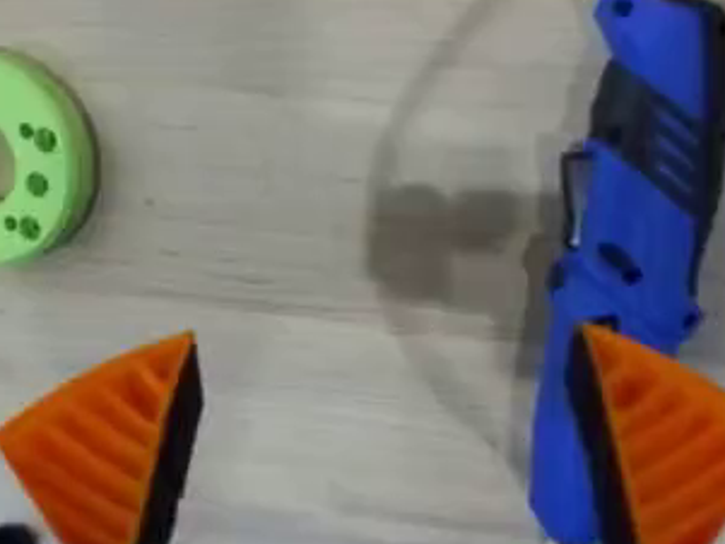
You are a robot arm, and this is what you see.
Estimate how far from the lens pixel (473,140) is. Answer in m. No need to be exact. 0.35 m
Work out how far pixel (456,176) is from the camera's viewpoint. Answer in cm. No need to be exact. 35 cm
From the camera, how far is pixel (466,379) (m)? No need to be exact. 0.37 m
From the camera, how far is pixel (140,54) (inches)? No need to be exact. 14 in
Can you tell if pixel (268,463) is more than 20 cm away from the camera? yep
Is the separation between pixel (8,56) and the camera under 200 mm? nope
